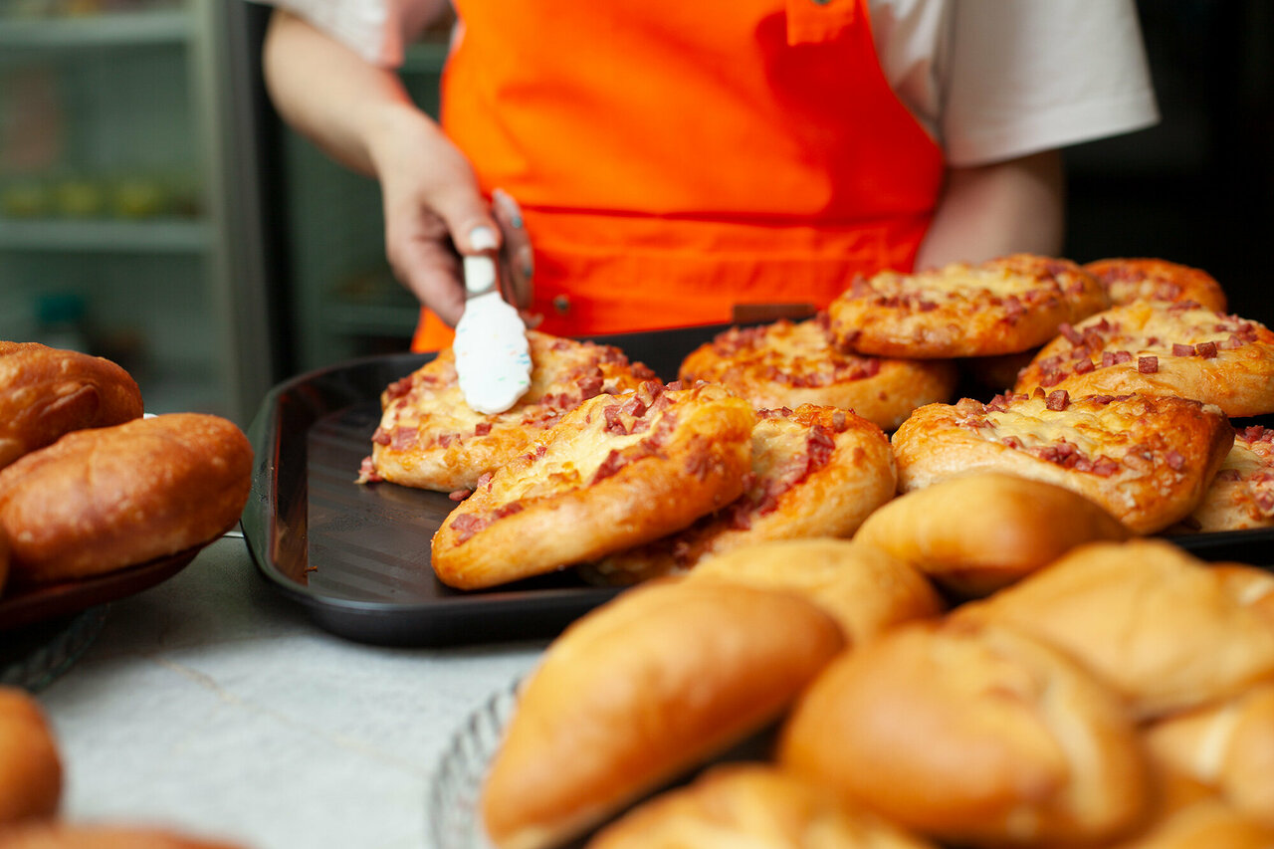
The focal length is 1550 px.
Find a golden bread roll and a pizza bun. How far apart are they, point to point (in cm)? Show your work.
Golden bread roll: at (599, 485), depth ≈ 54.0 cm
Pizza bun: at (1075, 449), depth ≈ 58.2 cm
Difference in the image plane ≈ 17.9 cm
Depth difference = 58.2 - 54.0 = 4.2 cm
Distance = √(difference in the image plane² + depth difference²) = √(17.9² + 4.2²) = 18.4 cm
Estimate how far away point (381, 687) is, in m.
0.501
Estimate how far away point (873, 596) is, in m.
0.448
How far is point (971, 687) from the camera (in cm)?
39.0
